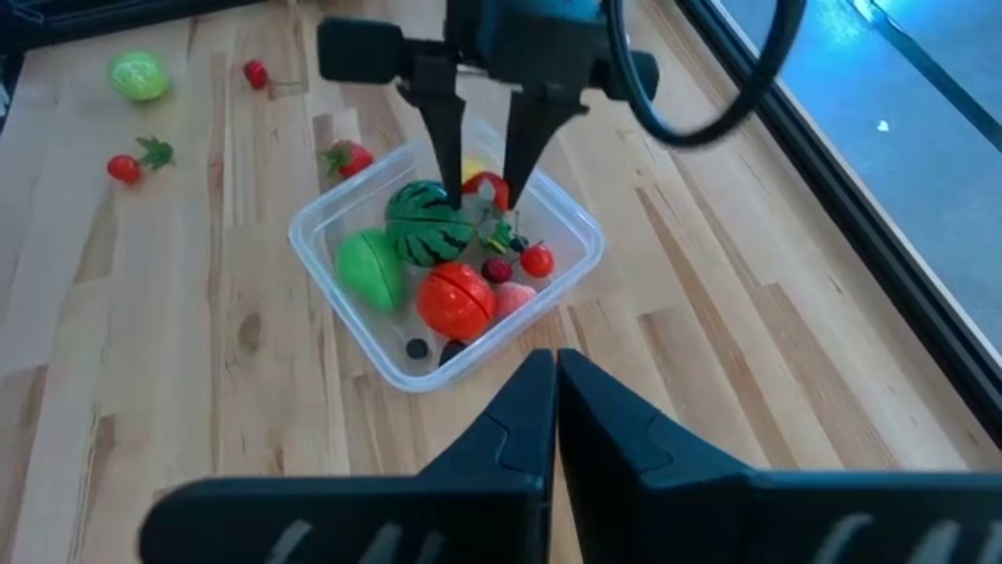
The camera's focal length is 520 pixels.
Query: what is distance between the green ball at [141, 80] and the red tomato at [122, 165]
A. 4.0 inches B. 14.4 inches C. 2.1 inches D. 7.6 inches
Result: A
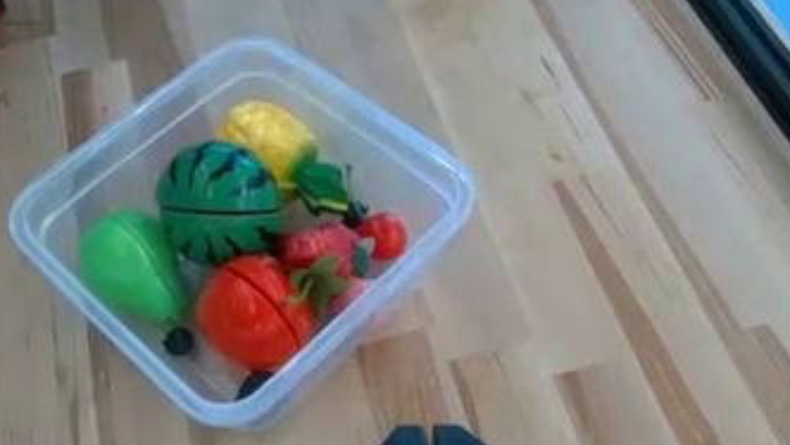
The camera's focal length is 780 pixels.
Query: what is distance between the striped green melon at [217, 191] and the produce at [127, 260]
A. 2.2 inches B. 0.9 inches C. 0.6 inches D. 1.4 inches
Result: A
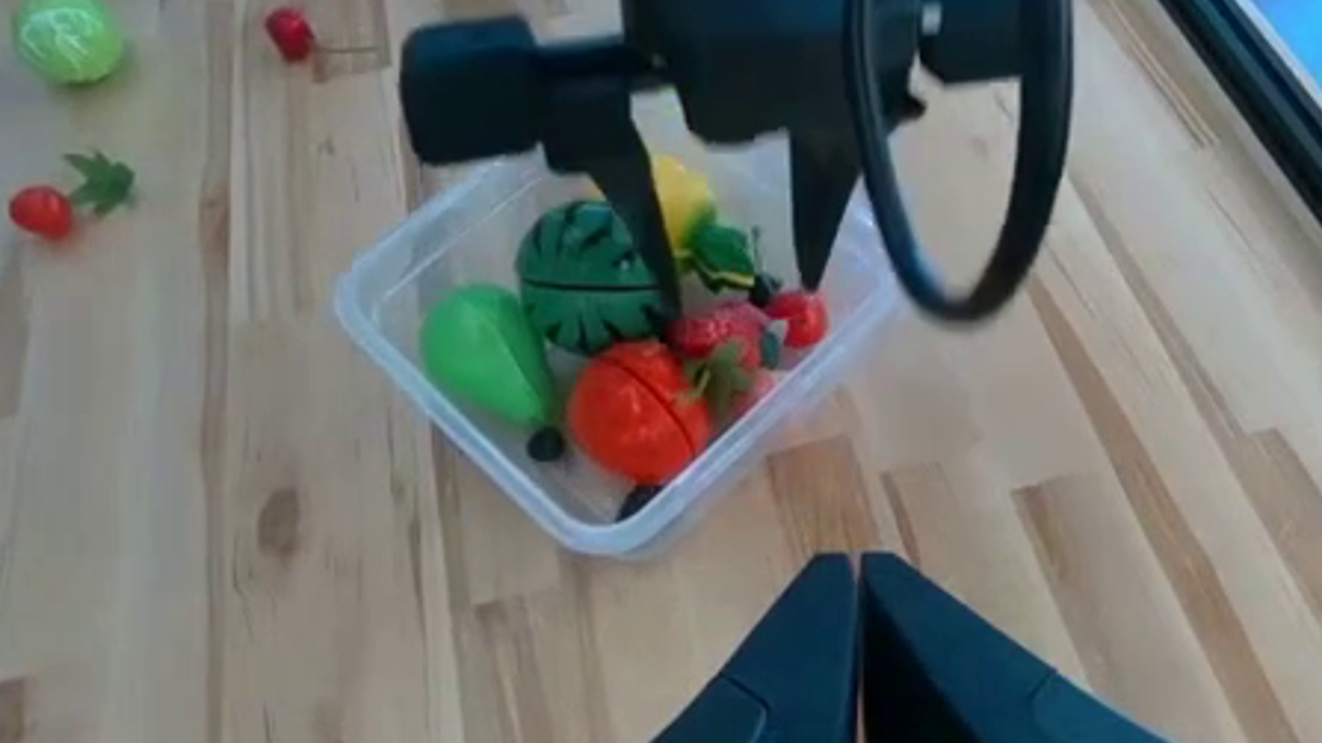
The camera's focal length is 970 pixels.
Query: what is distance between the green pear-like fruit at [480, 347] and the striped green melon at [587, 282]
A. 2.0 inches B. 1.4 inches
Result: A
